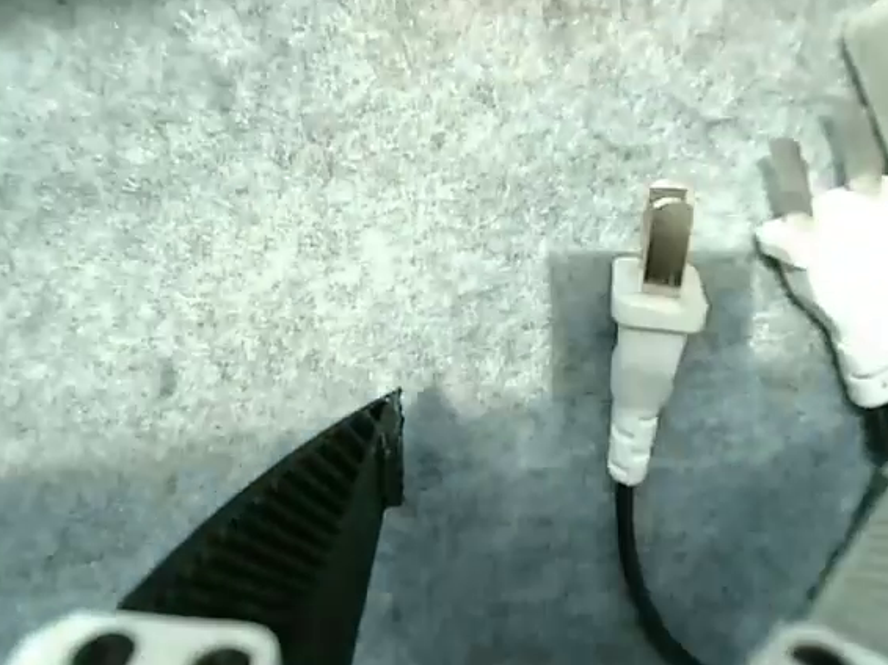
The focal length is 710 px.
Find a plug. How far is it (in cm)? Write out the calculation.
Pixel: (656, 300)
Edges: (656, 429), (661, 183)
Size in pixels = √((661 - 656)² + (429 - 183)²) = 246 px
Actual size ≈ 4.6 cm
Depth = focal length · actual size / size in pixels = 710 · 4.6 / 246 = 13.3 cm
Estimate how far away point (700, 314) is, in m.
0.12
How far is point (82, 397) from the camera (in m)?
0.14
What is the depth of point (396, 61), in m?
0.12
